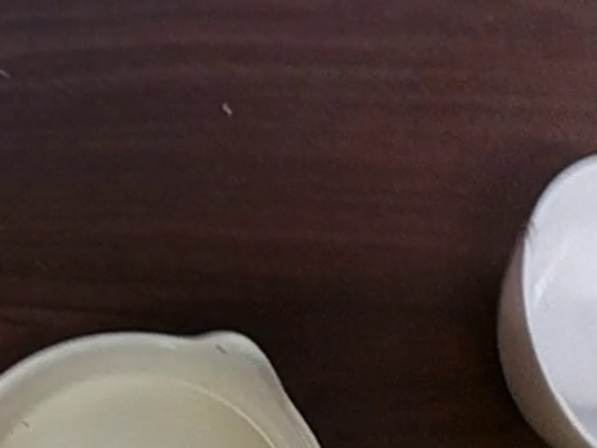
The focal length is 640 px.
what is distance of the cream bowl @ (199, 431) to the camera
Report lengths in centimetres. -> 20.8
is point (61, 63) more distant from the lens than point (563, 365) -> Yes.
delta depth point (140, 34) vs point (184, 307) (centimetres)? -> 5.5
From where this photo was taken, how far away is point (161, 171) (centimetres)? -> 26.1
